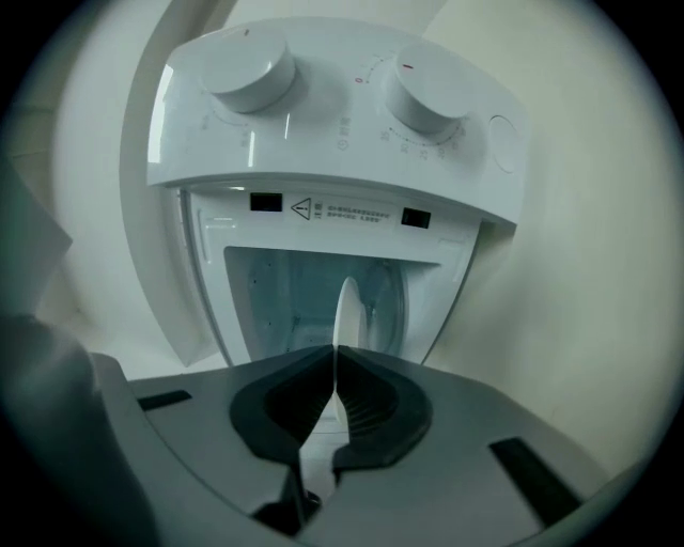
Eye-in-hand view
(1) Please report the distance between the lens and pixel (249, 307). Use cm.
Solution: It's roughly 16 centimetres from the lens.
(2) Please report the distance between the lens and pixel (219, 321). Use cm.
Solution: It's roughly 13 centimetres from the lens.
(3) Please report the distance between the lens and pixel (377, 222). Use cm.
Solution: It's roughly 11 centimetres from the lens.
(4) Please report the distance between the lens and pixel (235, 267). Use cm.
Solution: It's roughly 13 centimetres from the lens.
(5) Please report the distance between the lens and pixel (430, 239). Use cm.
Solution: It's roughly 11 centimetres from the lens.
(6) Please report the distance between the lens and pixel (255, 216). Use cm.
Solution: It's roughly 10 centimetres from the lens.
